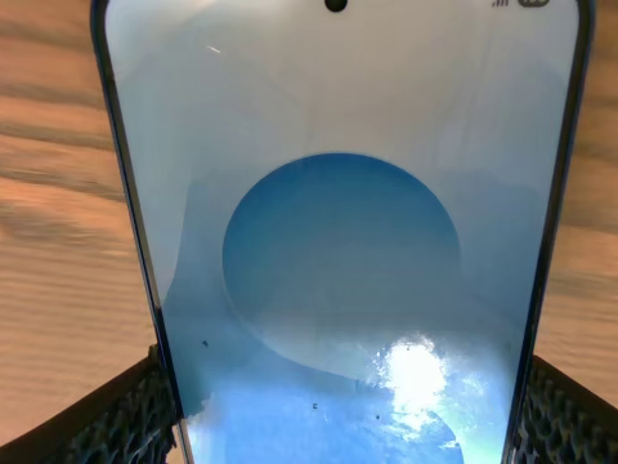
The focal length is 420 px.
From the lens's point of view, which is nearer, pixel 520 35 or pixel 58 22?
pixel 520 35

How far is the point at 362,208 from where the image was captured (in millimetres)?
71

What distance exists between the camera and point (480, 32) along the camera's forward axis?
5.9 centimetres

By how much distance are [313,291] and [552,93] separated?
52 mm

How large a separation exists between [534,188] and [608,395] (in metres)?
0.09

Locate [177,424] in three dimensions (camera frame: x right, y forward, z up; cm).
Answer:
(-2.8, 9.3, -4.2)

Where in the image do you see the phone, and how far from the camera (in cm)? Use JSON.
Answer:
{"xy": [344, 232], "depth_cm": 7.3}

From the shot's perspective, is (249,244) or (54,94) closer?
(249,244)

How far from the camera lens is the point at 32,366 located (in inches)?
5.06

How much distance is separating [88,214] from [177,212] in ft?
0.16

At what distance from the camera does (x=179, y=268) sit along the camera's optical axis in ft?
0.26

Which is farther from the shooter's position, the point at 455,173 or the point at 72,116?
the point at 72,116

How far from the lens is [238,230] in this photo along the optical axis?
7.5cm

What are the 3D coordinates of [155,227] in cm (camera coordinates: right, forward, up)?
(-2.7, 7.7, 0.1)

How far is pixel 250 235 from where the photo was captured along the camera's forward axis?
0.246 ft

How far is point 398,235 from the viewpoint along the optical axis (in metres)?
0.07

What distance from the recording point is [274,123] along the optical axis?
0.222 feet

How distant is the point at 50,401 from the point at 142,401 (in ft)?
0.23
